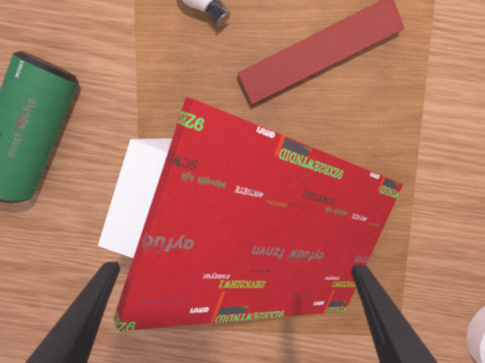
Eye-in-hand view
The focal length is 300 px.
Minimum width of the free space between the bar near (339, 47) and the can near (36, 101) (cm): 15
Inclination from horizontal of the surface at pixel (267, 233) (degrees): 35
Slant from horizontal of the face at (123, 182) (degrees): 0
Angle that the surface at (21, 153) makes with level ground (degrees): 43
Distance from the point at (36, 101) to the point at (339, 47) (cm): 27
